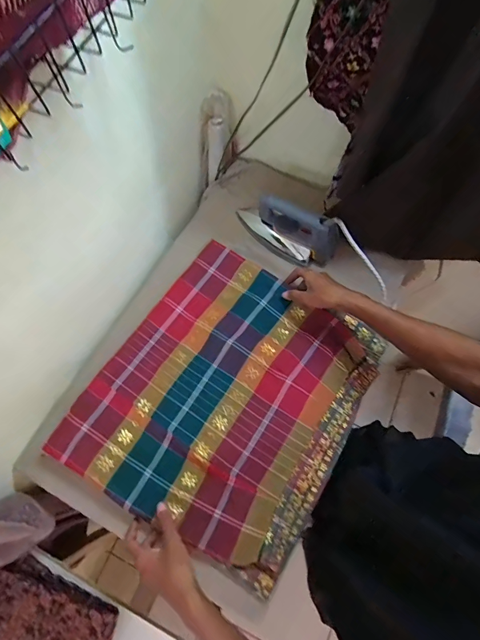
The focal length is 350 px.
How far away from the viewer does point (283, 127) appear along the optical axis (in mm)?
743

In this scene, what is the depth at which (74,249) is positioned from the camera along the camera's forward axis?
729mm

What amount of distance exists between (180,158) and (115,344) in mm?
440

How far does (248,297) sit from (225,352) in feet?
0.417

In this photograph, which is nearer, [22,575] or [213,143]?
[22,575]

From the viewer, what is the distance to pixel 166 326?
0.670m

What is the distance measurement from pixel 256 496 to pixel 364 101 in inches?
25.42

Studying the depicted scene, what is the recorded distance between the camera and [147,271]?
2.695 ft

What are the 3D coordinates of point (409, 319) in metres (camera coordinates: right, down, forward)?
(0.250, -0.001, 0.512)

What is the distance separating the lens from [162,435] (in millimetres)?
611

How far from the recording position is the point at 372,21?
1.409ft

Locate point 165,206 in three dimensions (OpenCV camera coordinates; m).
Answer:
(-0.166, -0.254, 0.774)

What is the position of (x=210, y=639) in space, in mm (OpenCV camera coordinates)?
(-35, 371, 403)

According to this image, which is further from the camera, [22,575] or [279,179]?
[279,179]

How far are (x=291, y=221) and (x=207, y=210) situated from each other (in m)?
0.216

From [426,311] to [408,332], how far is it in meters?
0.584

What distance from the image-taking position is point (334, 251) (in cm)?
68.8

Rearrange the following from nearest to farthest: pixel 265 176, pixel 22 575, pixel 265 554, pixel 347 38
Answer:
pixel 347 38 < pixel 265 554 < pixel 22 575 < pixel 265 176

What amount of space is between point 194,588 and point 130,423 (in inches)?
10.53

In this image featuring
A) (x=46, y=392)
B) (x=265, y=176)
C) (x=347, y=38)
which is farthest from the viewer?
(x=265, y=176)

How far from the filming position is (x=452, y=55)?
0.397 meters

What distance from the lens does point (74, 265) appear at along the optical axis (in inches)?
29.02
